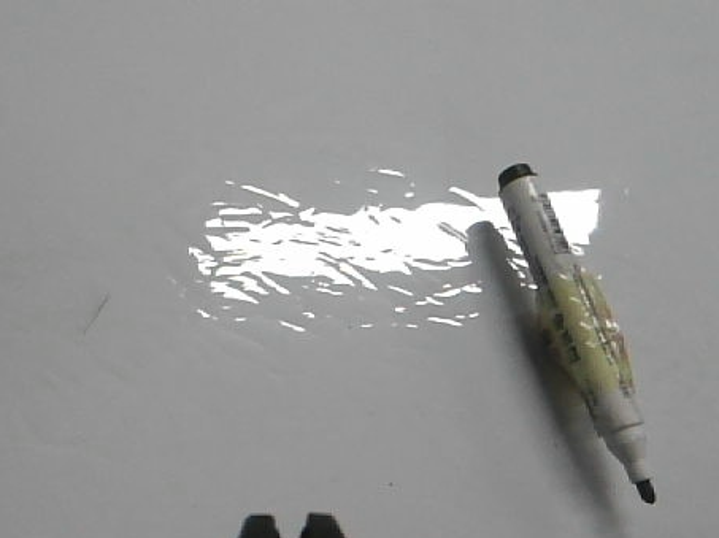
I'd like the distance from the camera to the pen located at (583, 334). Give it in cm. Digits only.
26.9
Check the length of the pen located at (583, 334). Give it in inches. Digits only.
4.8
